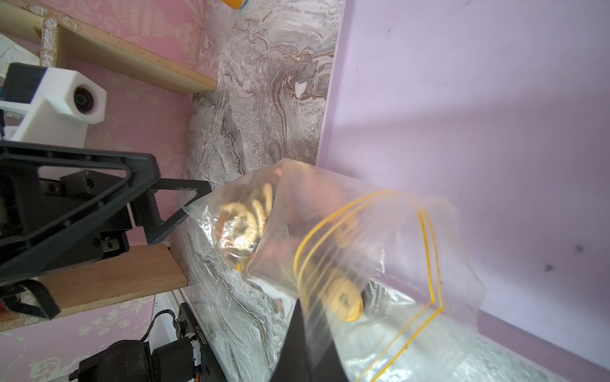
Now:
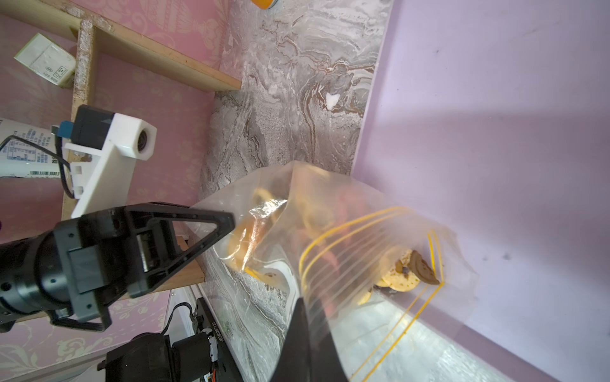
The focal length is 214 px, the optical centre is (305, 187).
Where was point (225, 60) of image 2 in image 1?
[202, 62]
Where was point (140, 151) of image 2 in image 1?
moved
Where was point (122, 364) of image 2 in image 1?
[97, 373]
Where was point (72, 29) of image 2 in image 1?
[37, 29]
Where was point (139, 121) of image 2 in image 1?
moved
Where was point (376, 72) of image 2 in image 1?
[335, 56]
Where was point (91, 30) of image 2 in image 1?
[56, 29]
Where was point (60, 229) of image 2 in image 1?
moved
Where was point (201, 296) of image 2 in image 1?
[184, 301]
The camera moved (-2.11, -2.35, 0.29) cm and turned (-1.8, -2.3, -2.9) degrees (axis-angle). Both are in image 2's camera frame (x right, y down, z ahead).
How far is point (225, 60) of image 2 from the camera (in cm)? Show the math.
In image 1: (202, 62)
Lens distortion: small, but non-square pixels can throw off triangulation
Estimated depth ≈ 48.2 cm
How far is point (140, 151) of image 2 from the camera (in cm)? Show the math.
In image 1: it moved, so can't triangulate
Estimated depth ≈ 19.5 cm
